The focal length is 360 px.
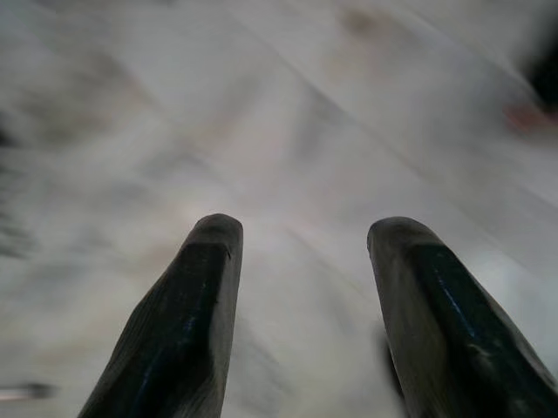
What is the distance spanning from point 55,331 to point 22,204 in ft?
1.085

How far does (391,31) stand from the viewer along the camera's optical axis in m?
0.895

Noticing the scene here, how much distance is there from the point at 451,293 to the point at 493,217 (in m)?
0.847

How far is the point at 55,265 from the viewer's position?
812mm

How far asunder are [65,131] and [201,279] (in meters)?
1.062

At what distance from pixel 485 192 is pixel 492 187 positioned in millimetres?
21

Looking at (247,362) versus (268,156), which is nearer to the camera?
(247,362)

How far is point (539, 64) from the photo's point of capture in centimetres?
83.5

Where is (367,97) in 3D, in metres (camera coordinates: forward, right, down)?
(0.843, 0.198, -0.280)

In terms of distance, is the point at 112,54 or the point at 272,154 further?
the point at 112,54

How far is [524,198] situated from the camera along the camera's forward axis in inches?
31.30

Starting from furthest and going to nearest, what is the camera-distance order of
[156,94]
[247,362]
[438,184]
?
[156,94]
[438,184]
[247,362]

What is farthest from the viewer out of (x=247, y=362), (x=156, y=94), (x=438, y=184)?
(x=156, y=94)

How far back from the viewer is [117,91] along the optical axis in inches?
37.42

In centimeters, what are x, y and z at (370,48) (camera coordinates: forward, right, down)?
(88.4, 21.7, -42.0)

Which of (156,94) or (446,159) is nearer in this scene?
(446,159)

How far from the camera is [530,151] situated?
806 millimetres

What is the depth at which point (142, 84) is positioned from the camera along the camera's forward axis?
3.096 feet

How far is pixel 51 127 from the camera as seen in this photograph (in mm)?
943

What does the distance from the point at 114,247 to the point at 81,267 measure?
0.091 m

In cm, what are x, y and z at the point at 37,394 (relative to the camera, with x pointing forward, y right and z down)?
(76.4, -53.5, 38.7)

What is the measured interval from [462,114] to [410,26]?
275 mm

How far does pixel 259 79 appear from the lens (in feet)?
2.925
